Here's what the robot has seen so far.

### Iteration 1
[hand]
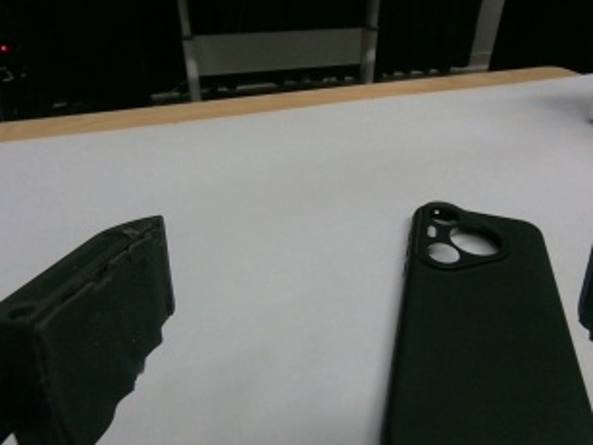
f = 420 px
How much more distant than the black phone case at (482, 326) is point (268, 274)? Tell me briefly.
About 44 mm further away.
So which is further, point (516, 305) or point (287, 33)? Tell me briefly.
The more distant is point (287, 33).
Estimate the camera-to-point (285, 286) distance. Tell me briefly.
It's 217 mm away.

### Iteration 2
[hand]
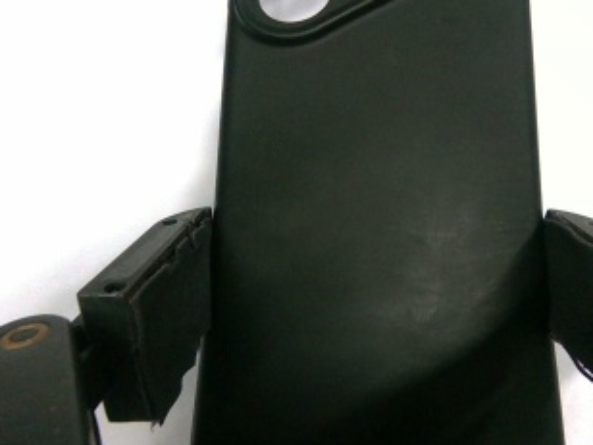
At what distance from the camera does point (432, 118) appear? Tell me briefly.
About 97 mm from the camera.
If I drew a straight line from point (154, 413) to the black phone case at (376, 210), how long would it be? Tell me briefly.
I'd say 59 mm.
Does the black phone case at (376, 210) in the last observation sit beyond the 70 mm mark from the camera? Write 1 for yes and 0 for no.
1
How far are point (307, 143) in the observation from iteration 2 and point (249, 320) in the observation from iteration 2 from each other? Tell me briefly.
Close to 44 mm.

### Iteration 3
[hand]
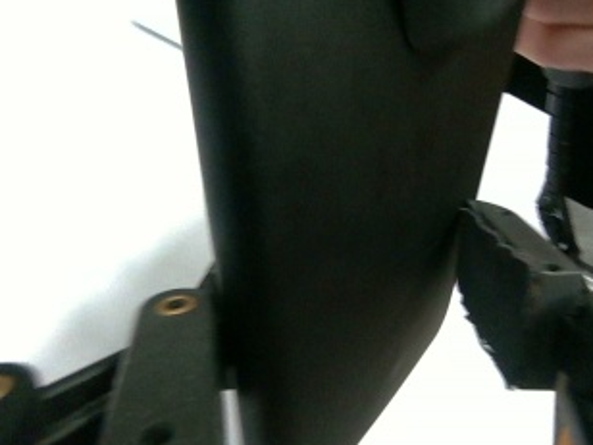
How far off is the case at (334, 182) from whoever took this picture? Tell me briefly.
The camera is 66 mm from the case at (334, 182).
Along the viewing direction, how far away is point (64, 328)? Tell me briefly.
185 mm, roughly.
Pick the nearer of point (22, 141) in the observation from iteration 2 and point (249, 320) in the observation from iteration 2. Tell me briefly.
Point (249, 320) in the observation from iteration 2 is the nearer one.
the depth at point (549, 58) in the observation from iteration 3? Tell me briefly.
Around 148 mm.
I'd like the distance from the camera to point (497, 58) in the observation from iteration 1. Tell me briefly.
Looks like 1421 mm.
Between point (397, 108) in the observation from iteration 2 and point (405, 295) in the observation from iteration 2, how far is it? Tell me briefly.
Close to 45 mm.
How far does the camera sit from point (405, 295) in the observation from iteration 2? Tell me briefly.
91 mm.
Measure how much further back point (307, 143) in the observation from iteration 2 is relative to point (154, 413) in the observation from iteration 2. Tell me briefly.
Just about 28 mm.
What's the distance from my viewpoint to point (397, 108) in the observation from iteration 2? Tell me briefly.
Maybe 99 mm.
